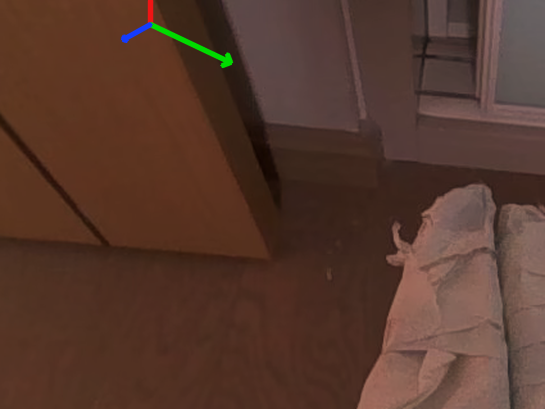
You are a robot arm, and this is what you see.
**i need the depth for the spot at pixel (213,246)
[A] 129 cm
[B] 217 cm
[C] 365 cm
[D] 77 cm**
[D]

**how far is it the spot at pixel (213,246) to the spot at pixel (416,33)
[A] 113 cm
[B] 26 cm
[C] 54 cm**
[B]

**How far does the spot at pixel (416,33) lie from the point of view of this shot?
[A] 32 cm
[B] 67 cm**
[B]

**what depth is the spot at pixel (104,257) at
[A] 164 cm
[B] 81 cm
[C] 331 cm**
[B]

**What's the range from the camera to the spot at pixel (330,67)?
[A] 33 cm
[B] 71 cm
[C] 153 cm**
[B]

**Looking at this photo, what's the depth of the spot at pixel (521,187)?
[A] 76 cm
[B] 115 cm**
[A]

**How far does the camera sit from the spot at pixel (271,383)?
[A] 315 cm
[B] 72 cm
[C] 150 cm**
[B]

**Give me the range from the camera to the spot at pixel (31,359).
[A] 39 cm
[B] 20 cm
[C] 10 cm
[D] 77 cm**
[D]

